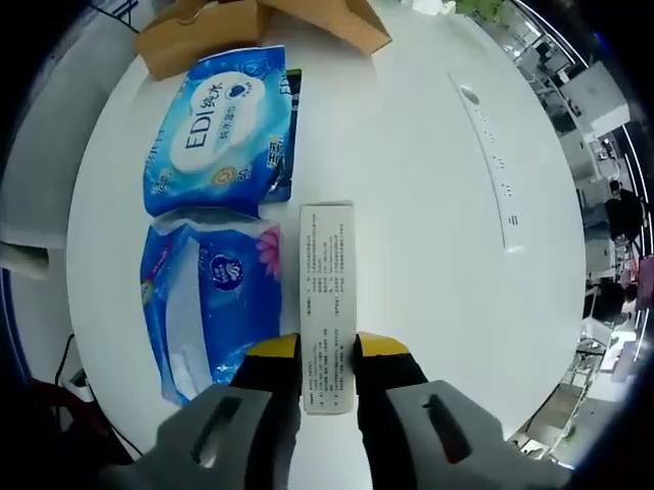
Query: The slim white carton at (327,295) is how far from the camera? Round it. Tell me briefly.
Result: The slim white carton at (327,295) is at a depth of 10cm.
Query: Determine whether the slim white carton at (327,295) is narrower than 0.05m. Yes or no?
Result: Yes
